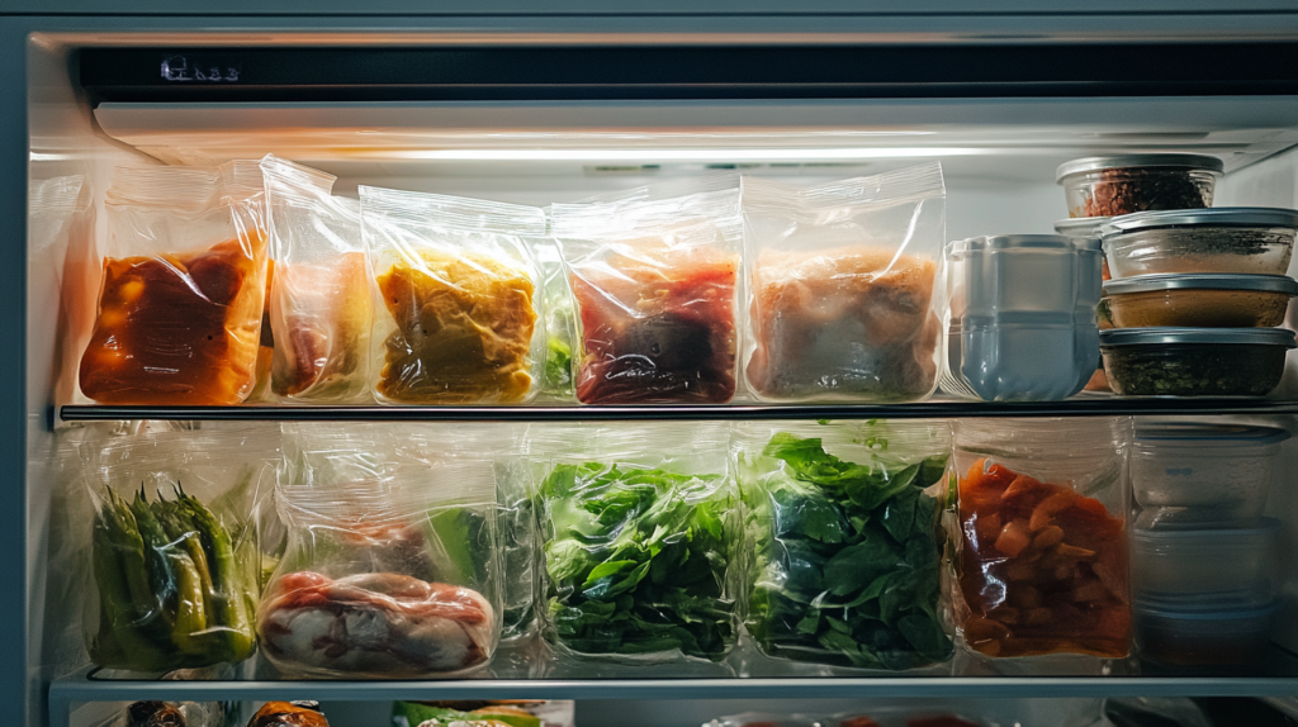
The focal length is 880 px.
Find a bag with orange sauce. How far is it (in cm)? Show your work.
Pixel: (180, 288)
Edge pixels: (157, 402), (204, 169)
Size in the image = √((204 - 157)² + (402 - 169)²) = 238 px
Real size ≈ 19.8 cm
Distance from the camera = focal length · real size / size in the image = 880 · 19.8 / 238 = 73.2 cm
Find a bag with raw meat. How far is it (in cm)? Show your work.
Pixel: (316, 285)
Edge pixels: (303, 166), (328, 399)
Size in the image = √((328 - 303)² + (399 - 166)²) = 234 px
Real size ≈ 20.5 cm
Distance from the camera = focal length · real size / size in the image = 880 · 20.5 / 234 = 77.1 cm
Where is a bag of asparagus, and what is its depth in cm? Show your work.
Pixel: (175, 545)
Edge pixels: (157, 671), (192, 431)
Size in the image = √((192 - 157)² + (671 - 431)²) = 243 px
Real size ≈ 20.6 cm
Distance from the camera = focal length · real size / size in the image = 880 · 20.6 / 243 = 74.6 cm
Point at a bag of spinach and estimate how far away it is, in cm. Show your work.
Pixel: (846, 541)
Edge pixels: (827, 424), (866, 668)
Size in the image = √((866 - 827)² + (668 - 424)²) = 247 px
Real size ≈ 21.0 cm
Distance from the camera = focal length · real size / size in the image = 880 · 21.0 / 247 = 74.8 cm
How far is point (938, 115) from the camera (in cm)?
72.2
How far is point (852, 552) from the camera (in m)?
0.746
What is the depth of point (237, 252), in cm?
74.8
